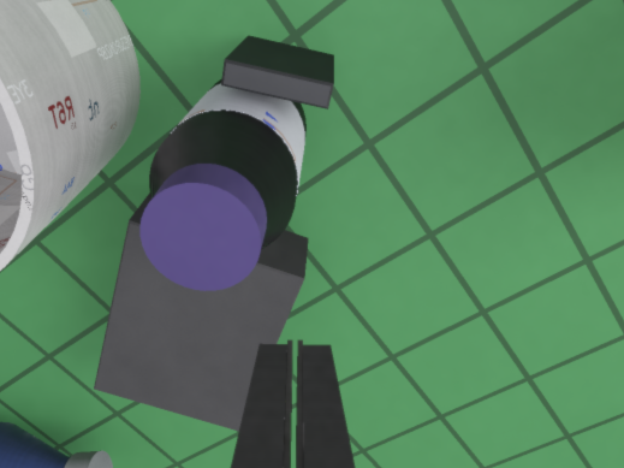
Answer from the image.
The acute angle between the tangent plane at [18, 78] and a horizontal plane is 90 deg.
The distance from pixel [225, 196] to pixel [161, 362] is 0.131 m.
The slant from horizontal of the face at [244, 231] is 0 deg.
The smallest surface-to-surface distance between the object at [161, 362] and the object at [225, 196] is 0.017 m.
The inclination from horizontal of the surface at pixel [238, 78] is 0 deg.
